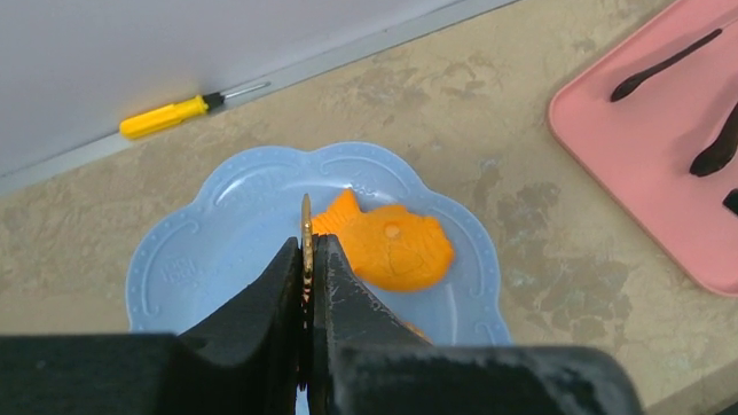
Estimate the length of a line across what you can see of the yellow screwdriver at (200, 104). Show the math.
Physical size ≈ 14.6 cm
Opposite edges: (120, 132), (269, 81)
Apparent size = √((269 - 120)² + (132 - 81)²) = 157 px
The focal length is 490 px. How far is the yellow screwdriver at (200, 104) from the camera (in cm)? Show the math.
Distance = focal length × physical size / apparent size = 490 × 14.6 / 157 = 45.6 cm
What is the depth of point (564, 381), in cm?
3.2
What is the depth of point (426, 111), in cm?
45.3
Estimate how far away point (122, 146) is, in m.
0.459
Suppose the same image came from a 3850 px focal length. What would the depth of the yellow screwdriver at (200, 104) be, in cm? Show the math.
Distance = focal length × physical size / apparent size = 3850 × 14.6 / 157 = 358.0 cm
